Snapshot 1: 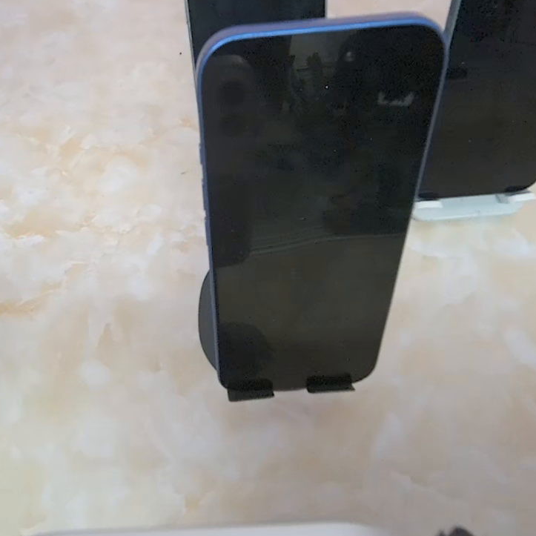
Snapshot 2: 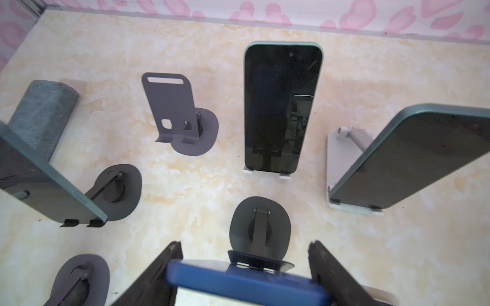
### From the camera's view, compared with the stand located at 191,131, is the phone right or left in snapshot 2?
right

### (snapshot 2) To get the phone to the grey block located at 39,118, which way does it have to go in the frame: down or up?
down

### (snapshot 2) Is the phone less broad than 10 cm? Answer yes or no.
Yes

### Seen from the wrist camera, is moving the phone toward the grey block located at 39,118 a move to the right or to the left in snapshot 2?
left

